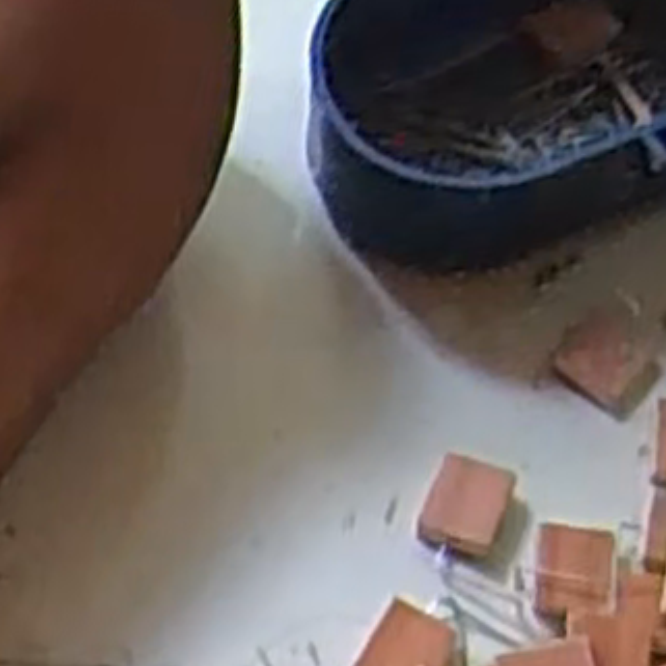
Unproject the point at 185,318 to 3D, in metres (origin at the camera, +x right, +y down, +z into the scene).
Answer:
(-0.041, -0.004, 0.444)

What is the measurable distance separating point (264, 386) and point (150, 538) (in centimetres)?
5.5

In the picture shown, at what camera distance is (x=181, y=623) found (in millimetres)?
389

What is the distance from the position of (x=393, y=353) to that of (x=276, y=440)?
0.138ft

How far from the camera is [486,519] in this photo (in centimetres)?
41.1

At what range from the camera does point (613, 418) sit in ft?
1.43

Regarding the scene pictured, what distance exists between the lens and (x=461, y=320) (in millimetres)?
446

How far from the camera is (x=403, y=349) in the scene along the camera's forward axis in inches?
17.30

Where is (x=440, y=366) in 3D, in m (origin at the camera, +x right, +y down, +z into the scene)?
(0.029, 0.009, 0.438)

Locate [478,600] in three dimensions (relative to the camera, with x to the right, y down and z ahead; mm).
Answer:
(36, 67, 401)

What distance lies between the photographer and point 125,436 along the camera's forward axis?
0.42m

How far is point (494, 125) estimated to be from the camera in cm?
48.4

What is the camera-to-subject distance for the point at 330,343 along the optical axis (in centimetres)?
43.9

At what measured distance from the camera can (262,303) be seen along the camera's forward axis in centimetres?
44.7
